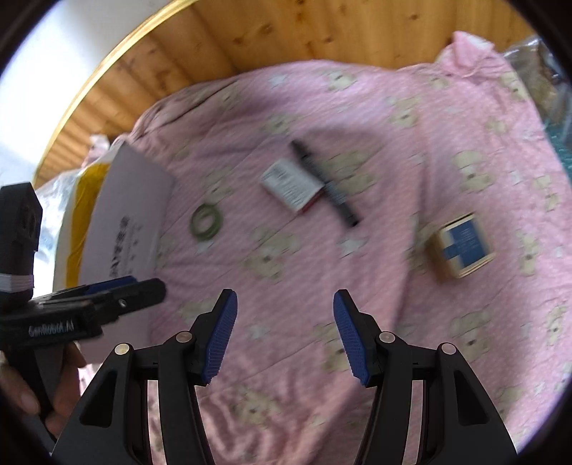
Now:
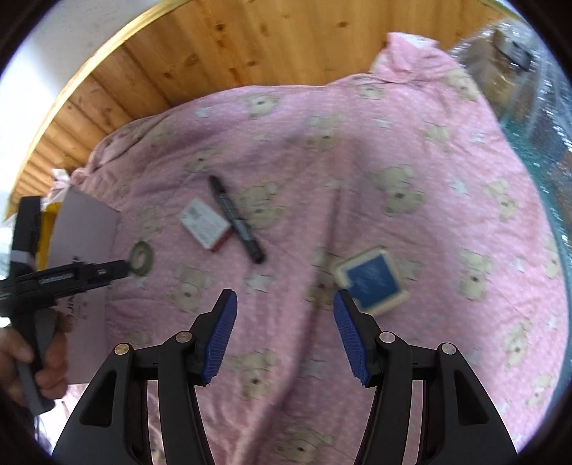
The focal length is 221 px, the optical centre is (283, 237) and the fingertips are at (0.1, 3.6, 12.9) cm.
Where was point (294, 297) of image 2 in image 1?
[390, 260]
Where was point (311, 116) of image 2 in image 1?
[388, 96]
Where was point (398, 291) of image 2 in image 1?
[486, 252]
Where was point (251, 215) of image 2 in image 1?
[341, 180]
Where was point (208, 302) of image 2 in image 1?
[292, 268]
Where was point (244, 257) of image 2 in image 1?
[336, 220]
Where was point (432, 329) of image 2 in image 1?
[498, 299]
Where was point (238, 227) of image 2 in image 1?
[330, 190]
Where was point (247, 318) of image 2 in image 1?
[339, 282]
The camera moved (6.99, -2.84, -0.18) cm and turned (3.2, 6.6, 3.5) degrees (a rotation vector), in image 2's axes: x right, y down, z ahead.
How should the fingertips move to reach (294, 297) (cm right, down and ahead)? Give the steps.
Same point in image 1: (390, 260)
Lens distortion: too large to triangulate
Depth ≈ 19.8 cm
Right of the camera ≈ 1.0 cm
Down from the camera ≈ 5.6 cm
From the fingertips = (right, down, depth) − fingertips = (1.0, 5.6, 19.8) − (0.1, 3.6, 12.9) = (0.9, 2.0, 6.9) cm
Between the fingers? no
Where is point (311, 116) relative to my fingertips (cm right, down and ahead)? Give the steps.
Same point in image 1: (388, 96)
Lens distortion: too large to triangulate
Depth ≈ 26.7 cm
Right of the camera ≈ 3.8 cm
Down from the camera ≈ -16.4 cm
From the fingertips = (right, down, depth) − fingertips = (3.8, -16.4, 26.7) − (0.1, 3.6, 12.9) = (3.7, -20.0, 13.8) cm
Between the fingers? no
